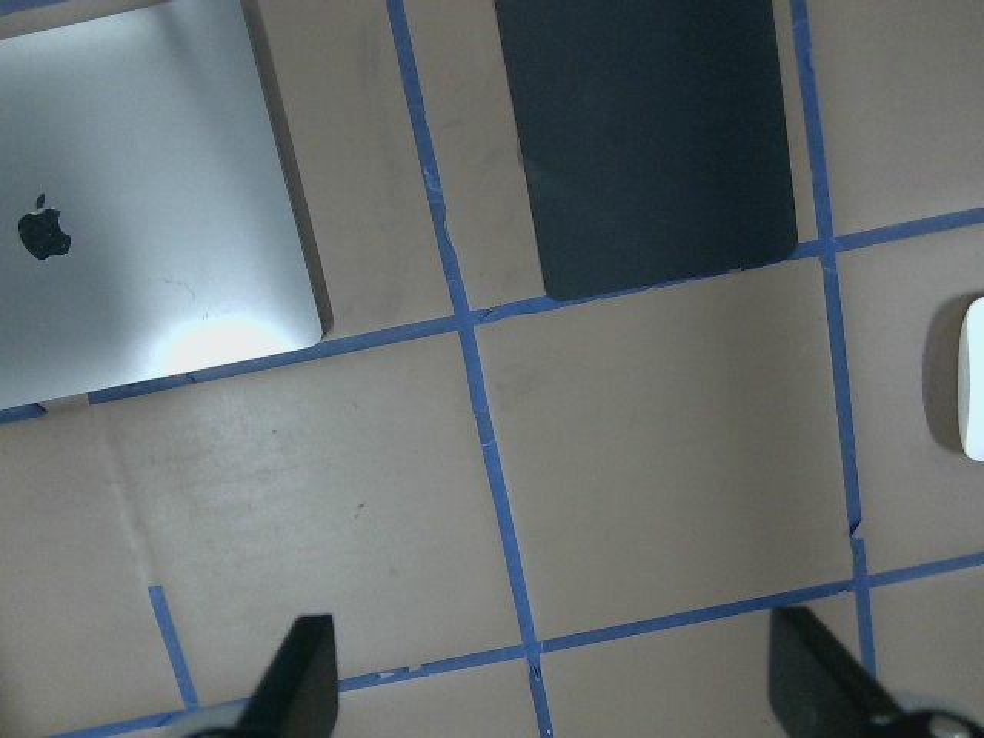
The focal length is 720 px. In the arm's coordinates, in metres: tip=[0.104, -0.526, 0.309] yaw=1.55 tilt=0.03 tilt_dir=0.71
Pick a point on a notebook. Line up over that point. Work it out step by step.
Notebook: at (139, 216)
Going straight down, the gripper lands at: (506, 395)
Gap right in the image: about -0.221 m
Gap up in the image: about 0.120 m
Image right, in the arm's axes = (cos(yaw), sin(yaw)) = (cos(1.55), sin(1.55)) = (0.021, 1.000)
Image up, in the arm's axes = (-sin(yaw), cos(yaw)) = (-1.000, 0.021)
Move = gap right * image right + gap up * image up = -0.221 * (0.021, 1.000) + 0.120 * (-1.000, 0.021) = (-0.125, -0.218) m
Goal = tip + move = (0.104, -0.526) + (-0.125, -0.218) = (-0.021, -0.744) m
Length of the move = sqrt((-0.125)^2 + (-0.218)^2) = 0.251 m
Lined up to begin with (within 0.02 m)? 0.251 >= 0.02, so no
